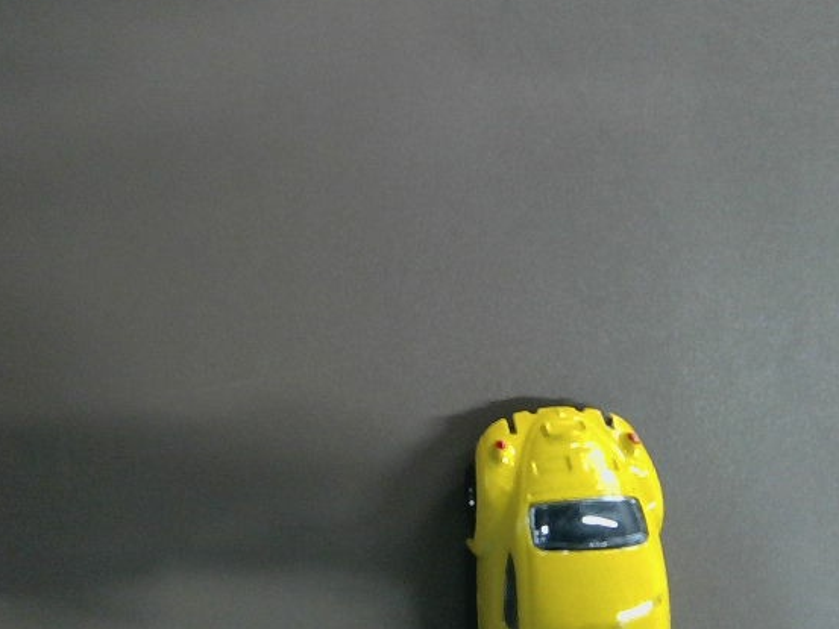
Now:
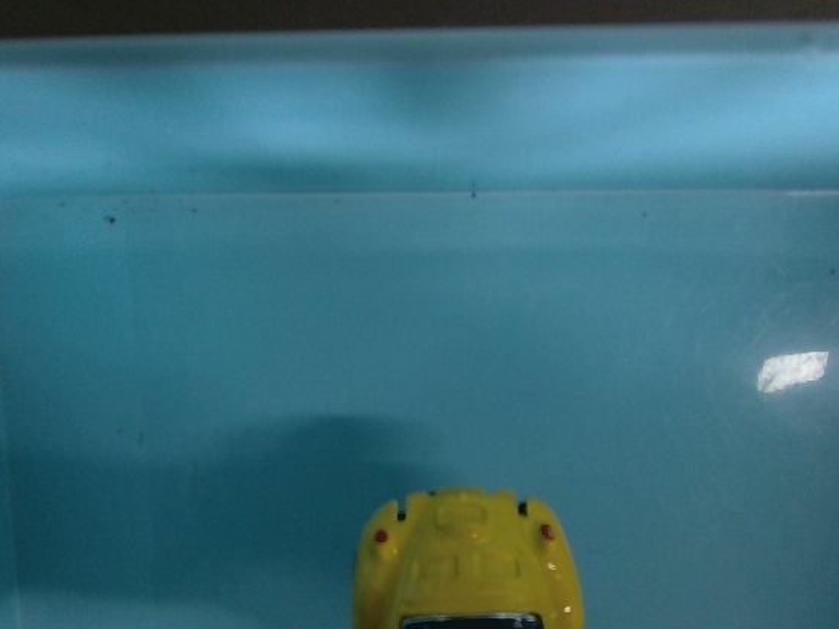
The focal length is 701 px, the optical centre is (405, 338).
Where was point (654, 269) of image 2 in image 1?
out of view
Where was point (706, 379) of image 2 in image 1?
out of view
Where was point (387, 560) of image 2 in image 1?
moved
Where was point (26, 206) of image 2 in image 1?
out of view
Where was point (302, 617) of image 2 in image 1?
out of view
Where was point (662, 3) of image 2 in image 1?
out of view
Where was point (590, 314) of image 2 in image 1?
out of view
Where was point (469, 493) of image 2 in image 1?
moved
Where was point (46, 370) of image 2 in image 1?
out of view
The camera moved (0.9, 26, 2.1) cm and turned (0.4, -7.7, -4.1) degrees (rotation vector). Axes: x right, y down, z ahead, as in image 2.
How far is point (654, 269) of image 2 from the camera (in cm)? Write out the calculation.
Match in image 1: out of view, so can't triangulate
Depth by eye ≈ 18.4 cm
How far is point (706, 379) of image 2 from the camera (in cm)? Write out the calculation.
Match in image 1: out of view, so can't triangulate
Depth by eye ≈ 18.6 cm
